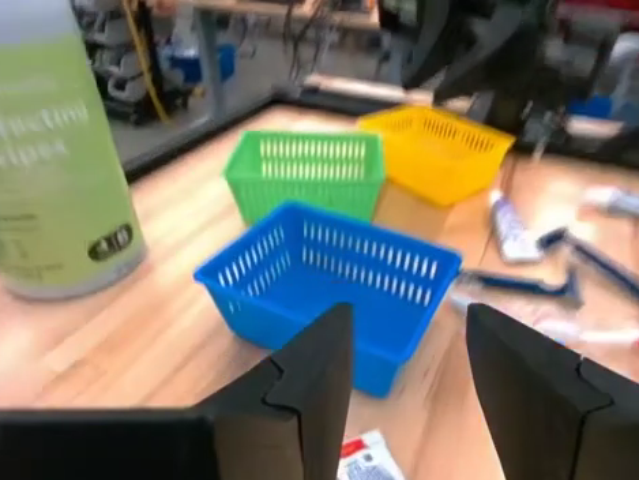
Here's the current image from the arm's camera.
end-effector offset to the wipes canister near 27,143 (m; count right and up and forward as positive): (-0.226, 0.024, 0.181)
